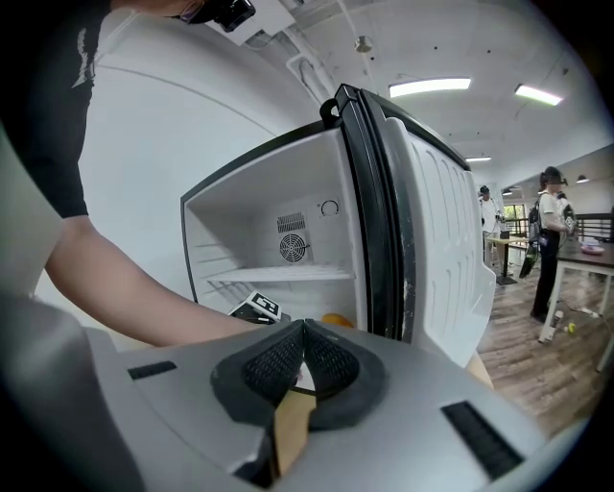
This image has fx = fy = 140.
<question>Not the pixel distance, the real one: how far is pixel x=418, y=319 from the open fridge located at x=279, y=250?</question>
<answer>14.3 inches</answer>
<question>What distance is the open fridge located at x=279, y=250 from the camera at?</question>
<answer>16.4 inches</answer>
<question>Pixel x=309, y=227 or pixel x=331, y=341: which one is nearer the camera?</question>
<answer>pixel x=331, y=341</answer>
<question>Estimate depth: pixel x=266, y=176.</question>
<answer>9.1 inches</answer>
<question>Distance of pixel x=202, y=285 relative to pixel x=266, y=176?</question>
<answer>11.4 inches</answer>
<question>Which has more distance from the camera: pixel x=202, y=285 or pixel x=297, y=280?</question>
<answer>pixel x=202, y=285</answer>
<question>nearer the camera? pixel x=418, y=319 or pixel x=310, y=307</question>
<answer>pixel x=418, y=319</answer>
